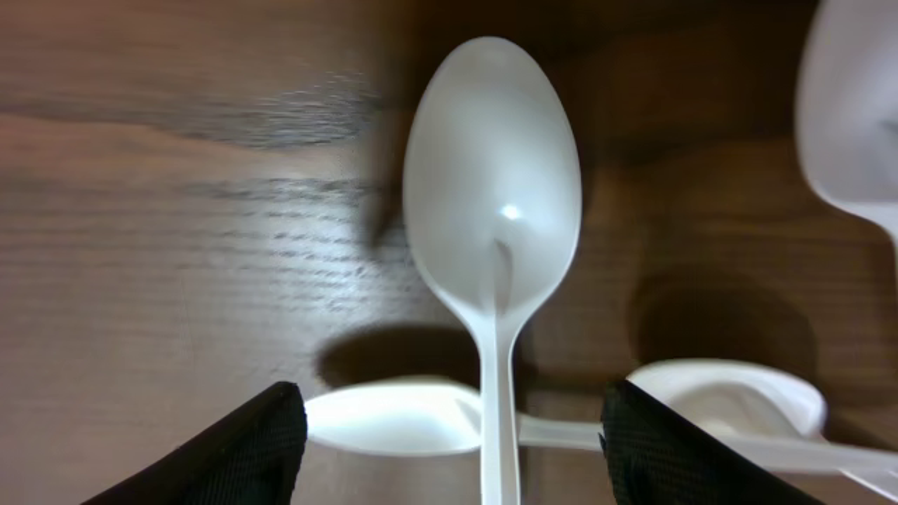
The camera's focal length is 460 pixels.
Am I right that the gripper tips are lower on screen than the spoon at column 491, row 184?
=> Yes.
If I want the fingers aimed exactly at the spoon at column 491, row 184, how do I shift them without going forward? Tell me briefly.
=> Correction is 1.0 cm to the right and 4.4 cm up.
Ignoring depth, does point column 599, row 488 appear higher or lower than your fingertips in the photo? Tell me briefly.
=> Point column 599, row 488 is lower in the photo.
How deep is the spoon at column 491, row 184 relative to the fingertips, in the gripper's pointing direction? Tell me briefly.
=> Roughly 2.0 cm ahead of the tips.
